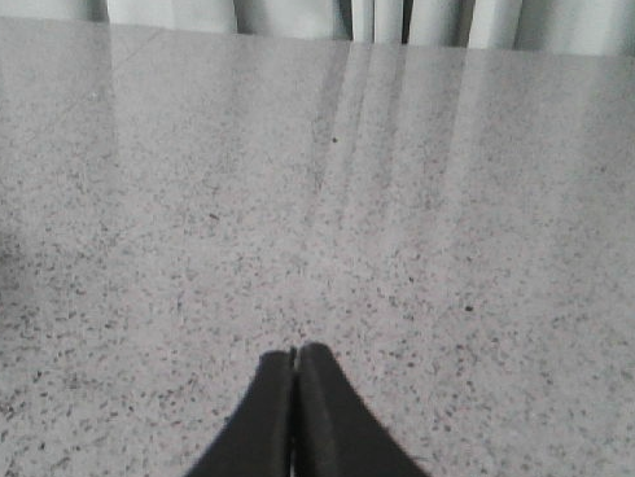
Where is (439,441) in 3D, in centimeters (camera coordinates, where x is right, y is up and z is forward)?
(3.7, -6.2, 19.8)

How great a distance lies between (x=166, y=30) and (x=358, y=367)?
477 millimetres

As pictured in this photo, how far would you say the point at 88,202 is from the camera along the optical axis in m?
0.312

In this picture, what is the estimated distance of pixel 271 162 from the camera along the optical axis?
1.194ft

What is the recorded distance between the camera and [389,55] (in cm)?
56.7

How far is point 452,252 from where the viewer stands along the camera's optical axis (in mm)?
290

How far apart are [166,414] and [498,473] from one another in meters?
0.101

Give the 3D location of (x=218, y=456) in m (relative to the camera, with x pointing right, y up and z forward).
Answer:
(-0.012, -0.027, 0.079)

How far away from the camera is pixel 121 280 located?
10.15 inches

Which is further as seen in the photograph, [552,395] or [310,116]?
[310,116]

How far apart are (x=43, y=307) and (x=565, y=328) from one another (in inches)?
7.84

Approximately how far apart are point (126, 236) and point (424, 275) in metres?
0.134

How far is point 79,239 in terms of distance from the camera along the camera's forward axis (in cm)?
28.3

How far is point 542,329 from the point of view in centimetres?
24.7

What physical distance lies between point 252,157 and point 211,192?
0.049 m

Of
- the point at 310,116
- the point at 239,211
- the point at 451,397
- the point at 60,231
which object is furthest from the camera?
the point at 310,116

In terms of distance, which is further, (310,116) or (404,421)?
(310,116)

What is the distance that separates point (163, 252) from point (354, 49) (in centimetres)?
36.0

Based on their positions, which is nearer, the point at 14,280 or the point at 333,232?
the point at 14,280

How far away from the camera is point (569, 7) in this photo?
618mm

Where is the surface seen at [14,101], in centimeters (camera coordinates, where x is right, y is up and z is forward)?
(-20.5, 9.2, 42.5)

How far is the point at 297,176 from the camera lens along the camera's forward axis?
34.9 cm

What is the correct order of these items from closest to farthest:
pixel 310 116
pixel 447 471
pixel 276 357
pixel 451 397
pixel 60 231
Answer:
pixel 276 357, pixel 447 471, pixel 451 397, pixel 60 231, pixel 310 116
